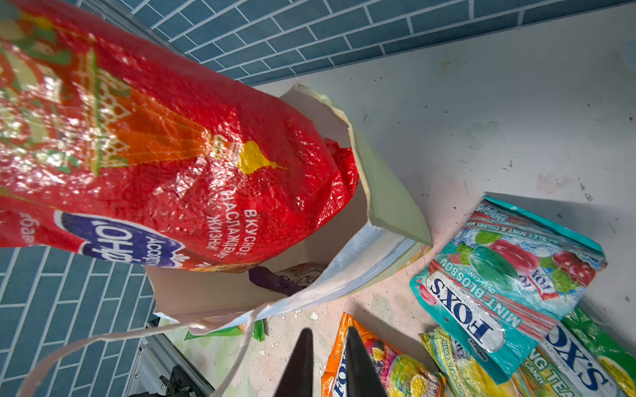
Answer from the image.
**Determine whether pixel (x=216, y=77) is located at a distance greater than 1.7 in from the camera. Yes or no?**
yes

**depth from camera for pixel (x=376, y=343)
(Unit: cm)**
Depth: 29.7 cm.

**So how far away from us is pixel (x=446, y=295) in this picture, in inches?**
It's 10.9 in away.

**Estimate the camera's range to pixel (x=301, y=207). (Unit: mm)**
Estimated at 117 mm.

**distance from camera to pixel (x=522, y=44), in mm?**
About 330 mm from the camera.

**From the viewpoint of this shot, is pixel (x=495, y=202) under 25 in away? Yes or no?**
yes

